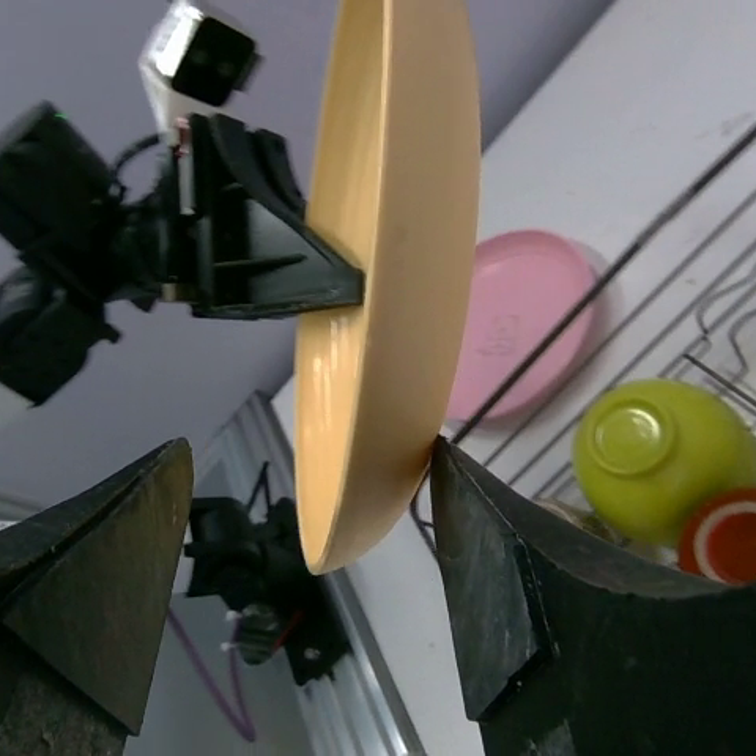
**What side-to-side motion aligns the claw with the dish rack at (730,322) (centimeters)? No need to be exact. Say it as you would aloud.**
Twenty-nine centimetres to the right

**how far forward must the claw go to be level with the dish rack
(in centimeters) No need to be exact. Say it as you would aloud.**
Twenty-four centimetres

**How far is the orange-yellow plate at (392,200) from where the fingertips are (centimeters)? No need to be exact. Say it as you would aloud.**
Six centimetres

